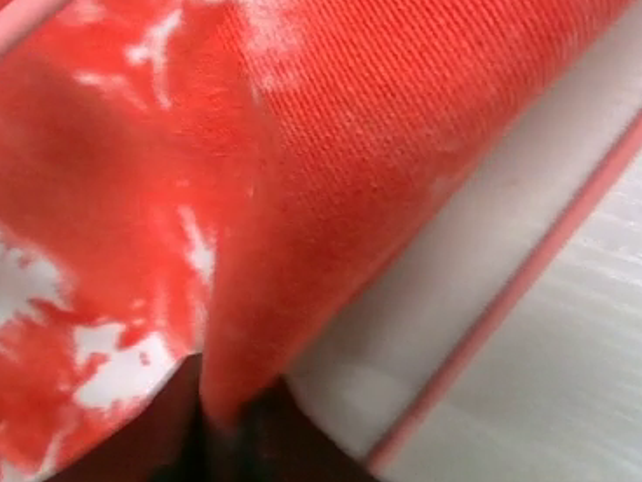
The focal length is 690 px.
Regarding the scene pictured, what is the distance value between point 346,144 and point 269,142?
13 millimetres

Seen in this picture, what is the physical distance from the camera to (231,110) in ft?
0.413

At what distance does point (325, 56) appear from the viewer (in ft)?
0.329

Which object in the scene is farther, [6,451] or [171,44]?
[6,451]

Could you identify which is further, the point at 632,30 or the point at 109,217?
the point at 109,217

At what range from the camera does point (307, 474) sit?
8.2 centimetres

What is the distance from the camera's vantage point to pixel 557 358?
0.439 feet

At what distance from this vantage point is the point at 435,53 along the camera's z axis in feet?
0.316

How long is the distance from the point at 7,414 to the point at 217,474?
0.079m

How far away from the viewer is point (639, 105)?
0.417ft

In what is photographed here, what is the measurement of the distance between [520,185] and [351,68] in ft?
0.169

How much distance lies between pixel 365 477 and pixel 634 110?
0.275ft

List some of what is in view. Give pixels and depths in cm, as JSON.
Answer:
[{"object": "trousers", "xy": [393, 119], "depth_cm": 9.9}]

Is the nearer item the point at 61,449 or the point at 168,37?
the point at 168,37

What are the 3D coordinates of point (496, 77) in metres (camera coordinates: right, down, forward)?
(0.024, -0.022, 0.098)

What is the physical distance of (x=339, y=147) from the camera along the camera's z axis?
0.329 ft

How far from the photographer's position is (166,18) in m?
0.135

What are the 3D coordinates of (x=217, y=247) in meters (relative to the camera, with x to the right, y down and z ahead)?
(-0.021, 0.001, 0.136)
